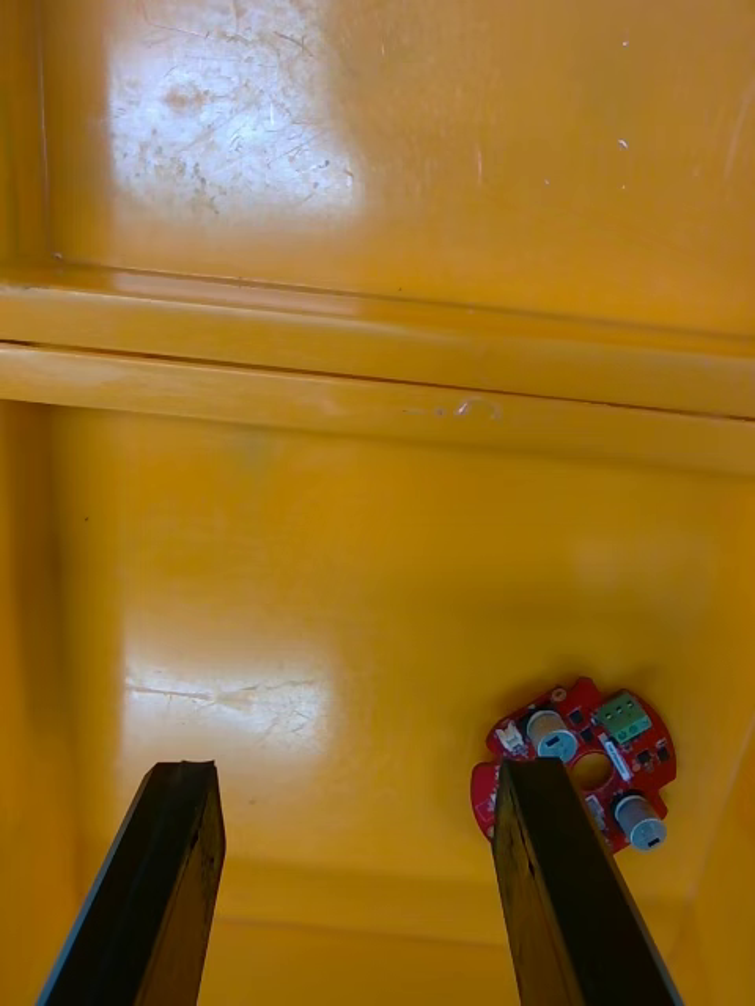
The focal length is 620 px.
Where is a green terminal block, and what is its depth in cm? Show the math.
Pixel: (622, 717)
Edge pixels: (609, 701), (635, 736)
Apparent span = sqrt((635 - 609)^2 + (736 - 701)^2) = 44 px
True span: about 1.7 cm
Depth = focal length * true span / apparent span = 620 * 1.7 / 44 = 24.0 cm
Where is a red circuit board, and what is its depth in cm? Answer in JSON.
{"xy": [651, 760], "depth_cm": 26.2}
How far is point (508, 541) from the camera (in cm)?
24.4
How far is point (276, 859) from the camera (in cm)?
30.0
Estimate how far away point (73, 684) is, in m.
0.274
